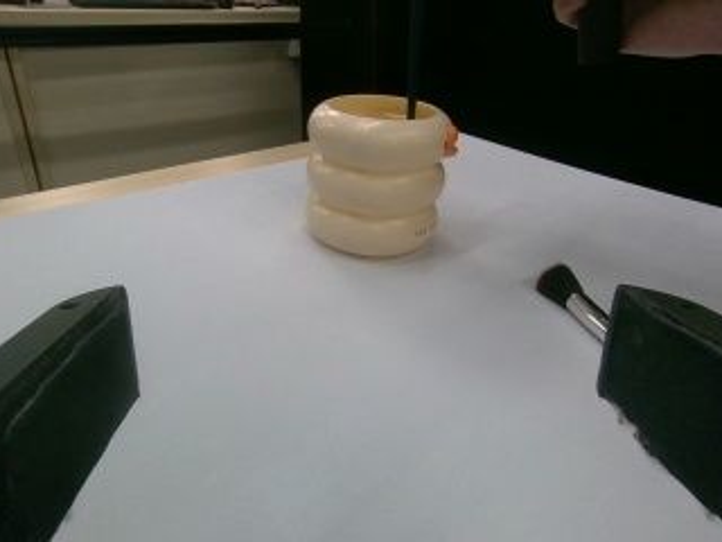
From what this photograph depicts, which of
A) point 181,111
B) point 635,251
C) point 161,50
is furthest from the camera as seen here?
point 181,111

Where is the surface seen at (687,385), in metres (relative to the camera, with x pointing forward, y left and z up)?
(0.071, -0.045, -0.016)

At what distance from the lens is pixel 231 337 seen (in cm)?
26.7

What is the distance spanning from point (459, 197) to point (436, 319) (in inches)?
8.30

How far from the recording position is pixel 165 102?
155.2 centimetres

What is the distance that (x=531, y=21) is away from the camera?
3.515 feet

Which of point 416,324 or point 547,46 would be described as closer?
point 416,324

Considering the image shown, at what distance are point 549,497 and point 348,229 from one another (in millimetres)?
207

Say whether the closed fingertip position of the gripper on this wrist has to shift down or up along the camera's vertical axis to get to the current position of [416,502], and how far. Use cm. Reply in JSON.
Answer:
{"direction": "down", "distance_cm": 8.3}

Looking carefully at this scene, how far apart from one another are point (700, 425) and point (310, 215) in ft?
1.041

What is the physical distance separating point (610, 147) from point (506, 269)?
0.788 metres

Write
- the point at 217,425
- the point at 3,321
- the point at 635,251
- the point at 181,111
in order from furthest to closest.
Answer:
the point at 181,111 > the point at 635,251 > the point at 3,321 > the point at 217,425

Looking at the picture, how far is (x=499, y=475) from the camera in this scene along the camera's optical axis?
0.692 ft

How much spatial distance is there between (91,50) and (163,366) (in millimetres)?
1454

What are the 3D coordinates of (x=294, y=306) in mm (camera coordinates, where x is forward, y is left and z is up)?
(301, 42, -22)

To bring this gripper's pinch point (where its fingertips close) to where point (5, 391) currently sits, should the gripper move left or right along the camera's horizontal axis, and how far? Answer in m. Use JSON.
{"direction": "left", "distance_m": 0.043}

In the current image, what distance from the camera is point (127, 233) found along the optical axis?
0.359 metres

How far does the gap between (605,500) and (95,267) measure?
311mm

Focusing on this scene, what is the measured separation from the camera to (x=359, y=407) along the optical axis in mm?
235

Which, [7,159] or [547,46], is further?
[7,159]

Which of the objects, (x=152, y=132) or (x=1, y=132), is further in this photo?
(x=152, y=132)

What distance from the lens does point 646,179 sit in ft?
3.211

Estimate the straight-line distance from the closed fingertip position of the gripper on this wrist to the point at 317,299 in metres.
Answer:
0.198

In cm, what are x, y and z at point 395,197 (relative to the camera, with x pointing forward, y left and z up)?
(33.3, -2.3, 4.9)

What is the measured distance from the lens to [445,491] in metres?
0.200

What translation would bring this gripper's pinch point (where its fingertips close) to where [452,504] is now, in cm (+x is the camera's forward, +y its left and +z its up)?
(8.2, -3.6, -8.4)

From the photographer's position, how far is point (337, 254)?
14.29 inches
